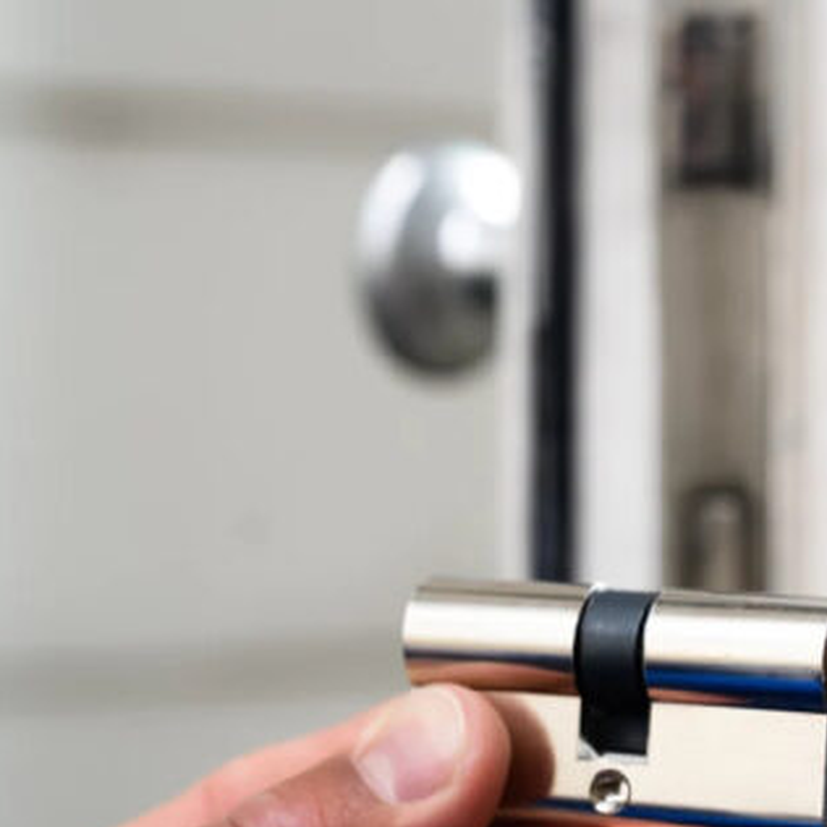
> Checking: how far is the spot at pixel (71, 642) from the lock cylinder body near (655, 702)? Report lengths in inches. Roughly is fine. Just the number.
14
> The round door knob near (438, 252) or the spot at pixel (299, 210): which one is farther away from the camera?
spot at pixel (299, 210)
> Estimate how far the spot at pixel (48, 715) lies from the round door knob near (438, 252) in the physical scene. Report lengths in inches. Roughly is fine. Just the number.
7
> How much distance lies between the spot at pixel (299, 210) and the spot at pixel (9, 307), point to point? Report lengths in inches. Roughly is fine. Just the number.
3
